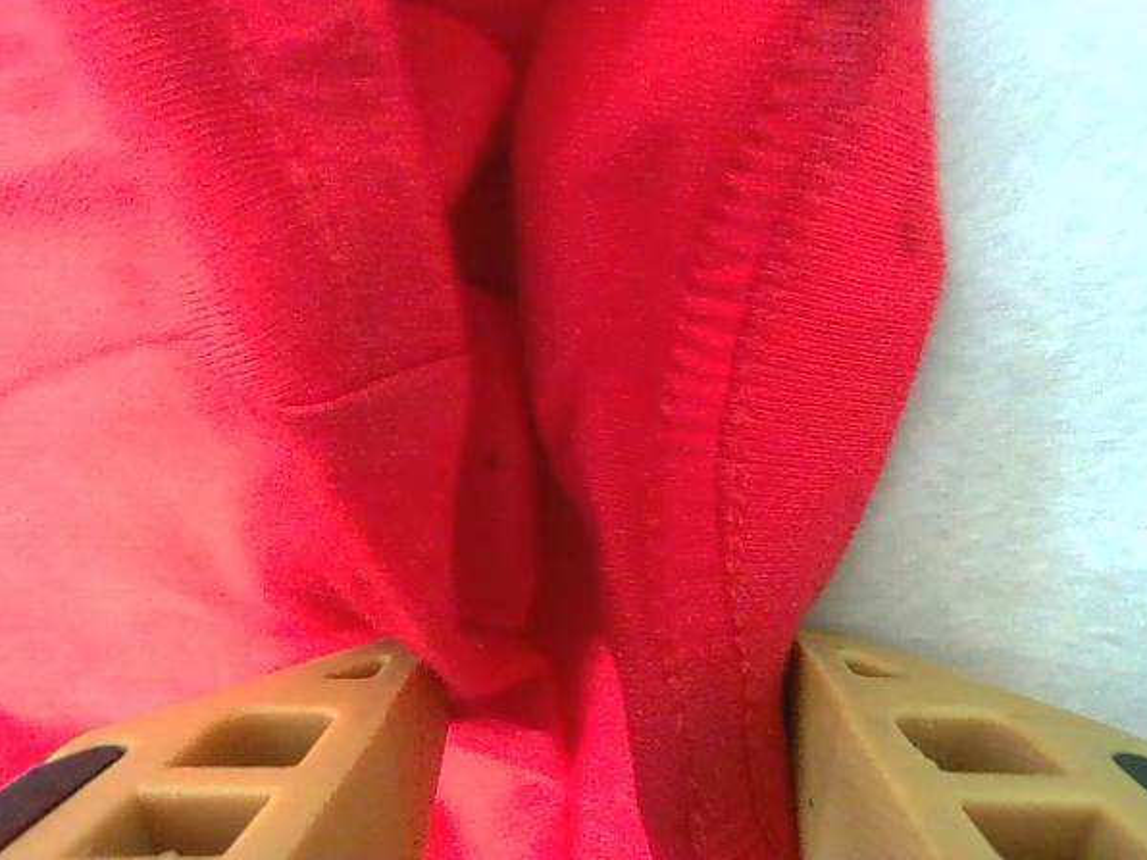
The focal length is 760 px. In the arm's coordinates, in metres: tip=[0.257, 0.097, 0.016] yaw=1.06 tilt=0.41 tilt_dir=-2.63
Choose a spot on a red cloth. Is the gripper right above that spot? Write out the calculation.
Red cloth: at (466, 287)
Going straight down, the gripper lands at: (614, 666)
Error right in the picture ≈ -0.012 m
Error up in the picture ≈ 0.048 m
Picture right, in the arm's axes = (cos(yaw), sin(yaw)) = (cos(1.06), sin(1.06)) = (0.489, 0.872)
Picture up, in the arm's axes = (-sin(yaw), cos(yaw)) = (-0.872, 0.489)
Move = error right × picture right + error up × picture up = -0.012 × (0.489, 0.872) + 0.048 × (-0.872, 0.489) = (-0.048, 0.013) m
New position = tip + move = (0.257, 0.097) + (-0.048, 0.013) = (0.209, 0.110) m
Length of the move = √((-0.048)² + 0.013²) = 0.050 m
Lined up (within 0.02 m)? 0.050 ≥ 0.02, so no
